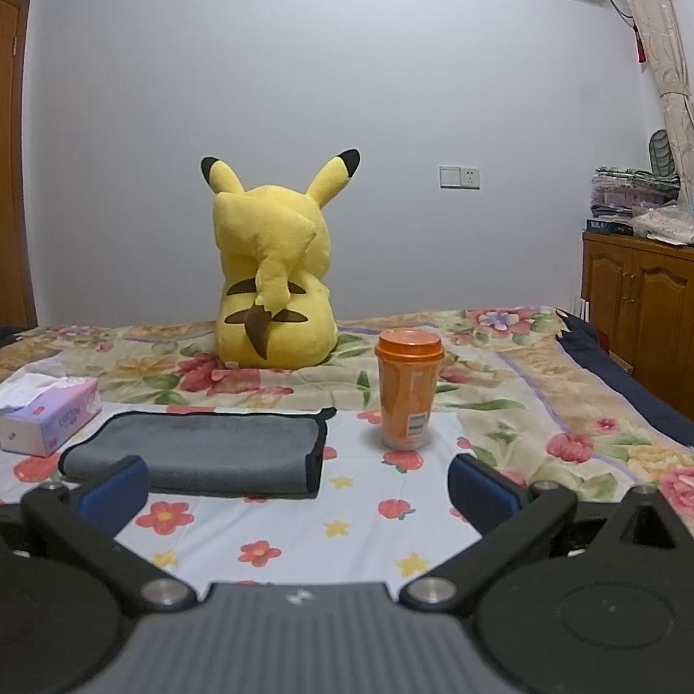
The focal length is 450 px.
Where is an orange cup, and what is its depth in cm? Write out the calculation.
Location: (409, 355)
Edges: (380, 389), (435, 389)
Size in pixels = 435 − 380 = 55 px
True size ≈ 6.6 cm
Distance = focal length × true size / size in pixels = 450 × 6.6 / 55 = 54.0 cm
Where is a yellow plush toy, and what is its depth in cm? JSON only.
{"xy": [269, 230], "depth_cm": 79.6}
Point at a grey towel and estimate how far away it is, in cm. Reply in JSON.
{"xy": [266, 454], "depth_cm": 50.8}
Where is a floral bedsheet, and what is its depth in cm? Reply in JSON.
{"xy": [535, 415], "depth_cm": 62.9}
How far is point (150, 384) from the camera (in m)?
0.821
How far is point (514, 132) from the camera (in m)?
1.611
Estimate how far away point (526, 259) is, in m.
1.775
